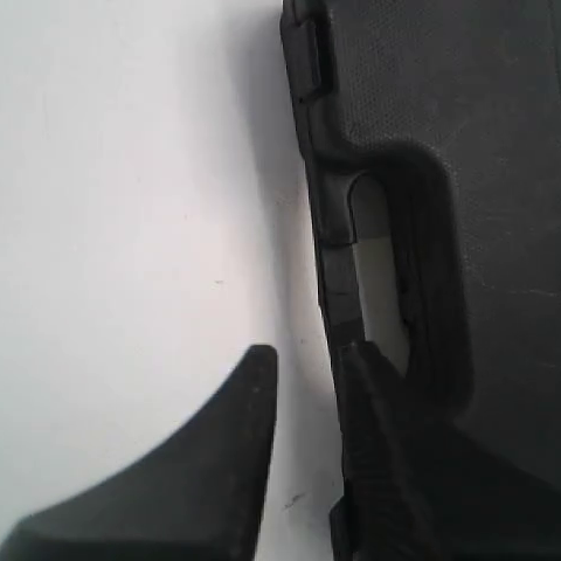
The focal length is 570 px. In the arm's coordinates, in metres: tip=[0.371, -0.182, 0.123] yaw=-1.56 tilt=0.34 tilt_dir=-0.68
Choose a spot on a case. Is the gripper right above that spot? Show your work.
Case: at (523, 234)
Where the gripper would land: (243, 292)
Offset right in the image: about 0.104 m
Offset up in the image: about 0.030 m
Image right, in the arm's axes = (cos(yaw), sin(yaw)) = (cos(-1.56), sin(-1.56)) = (0.011, -1.000)
Image up, in the arm's axes = (-sin(yaw), cos(yaw)) = (1.000, 0.011)
Move = offset right * image right + offset up * image up = 0.104 * (0.011, -1.000) + 0.030 * (1.000, 0.011) = (0.031, -0.104) m
Target = tip + move = (0.371, -0.182) + (0.031, -0.104) = (0.402, -0.286) m
Distance to move = sqrt(0.031^2 + (-0.104)^2) = 0.109 m
Lined up (within 0.02 m)? 0.109 >= 0.02, so no
